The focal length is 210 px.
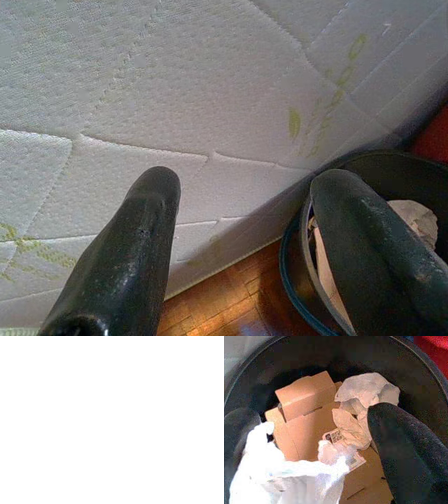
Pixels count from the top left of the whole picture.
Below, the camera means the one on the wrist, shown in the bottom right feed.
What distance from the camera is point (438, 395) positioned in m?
0.244

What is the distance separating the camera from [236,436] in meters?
0.068

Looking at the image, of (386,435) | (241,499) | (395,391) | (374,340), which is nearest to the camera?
(241,499)

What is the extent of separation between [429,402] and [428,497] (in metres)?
0.223

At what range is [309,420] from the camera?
36.8 centimetres

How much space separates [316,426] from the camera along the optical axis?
0.377m

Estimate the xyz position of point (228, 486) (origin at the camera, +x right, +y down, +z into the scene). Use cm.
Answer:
(-3.2, 2.0, 6.0)

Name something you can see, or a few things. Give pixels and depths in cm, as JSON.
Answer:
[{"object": "crumpled white plastic wrapper", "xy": [288, 488], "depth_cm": 7.7}]

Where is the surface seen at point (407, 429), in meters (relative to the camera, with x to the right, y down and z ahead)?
(0.024, 0.003, 0.074)

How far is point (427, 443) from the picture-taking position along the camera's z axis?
0.068m

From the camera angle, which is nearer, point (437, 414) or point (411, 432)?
point (411, 432)

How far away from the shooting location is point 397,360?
0.937 ft

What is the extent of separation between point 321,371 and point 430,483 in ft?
1.068

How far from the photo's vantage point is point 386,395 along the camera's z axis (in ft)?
1.102

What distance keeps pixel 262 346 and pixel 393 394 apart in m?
0.207

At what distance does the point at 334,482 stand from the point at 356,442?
11.88 inches

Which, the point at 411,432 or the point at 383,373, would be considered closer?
the point at 411,432

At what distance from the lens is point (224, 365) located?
26.0 centimetres
